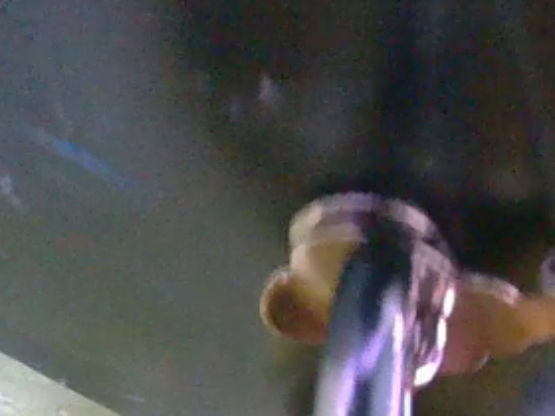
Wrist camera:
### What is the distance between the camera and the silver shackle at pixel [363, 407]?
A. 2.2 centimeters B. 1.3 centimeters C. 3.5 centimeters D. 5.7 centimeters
D. 5.7 centimeters

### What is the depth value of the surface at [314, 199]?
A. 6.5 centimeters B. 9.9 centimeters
A. 6.5 centimeters

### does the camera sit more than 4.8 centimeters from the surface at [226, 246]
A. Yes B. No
A. Yes

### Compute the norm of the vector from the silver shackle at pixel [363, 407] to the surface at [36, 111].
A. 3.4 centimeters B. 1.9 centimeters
A. 3.4 centimeters

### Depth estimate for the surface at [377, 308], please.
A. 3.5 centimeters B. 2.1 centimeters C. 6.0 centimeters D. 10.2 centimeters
C. 6.0 centimeters

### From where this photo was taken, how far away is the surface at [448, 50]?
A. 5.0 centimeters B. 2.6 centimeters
A. 5.0 centimeters

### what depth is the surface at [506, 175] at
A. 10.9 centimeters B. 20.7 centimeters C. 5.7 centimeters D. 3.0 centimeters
C. 5.7 centimeters

